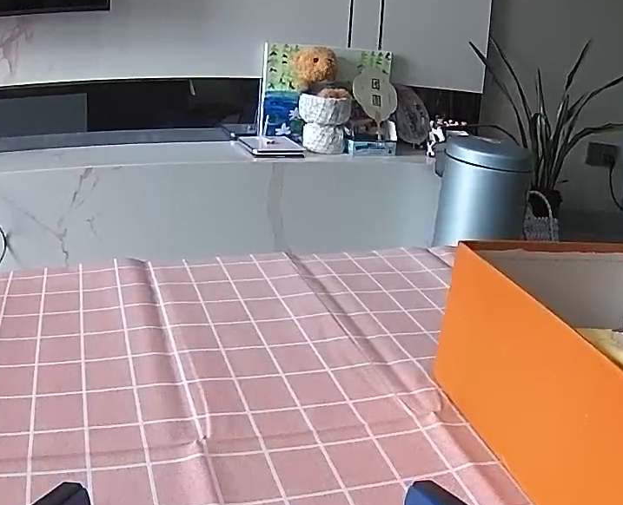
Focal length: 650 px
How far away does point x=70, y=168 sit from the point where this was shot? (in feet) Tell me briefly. Point x=70, y=168 sits 4.9 feet from the camera.
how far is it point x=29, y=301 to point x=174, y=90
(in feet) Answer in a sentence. Taking depth into account, point x=29, y=301 and point x=174, y=90 are 4.2 feet apart.
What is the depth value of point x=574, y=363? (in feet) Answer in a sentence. As far as I can tell, point x=574, y=363 is 1.1 feet from the camera.
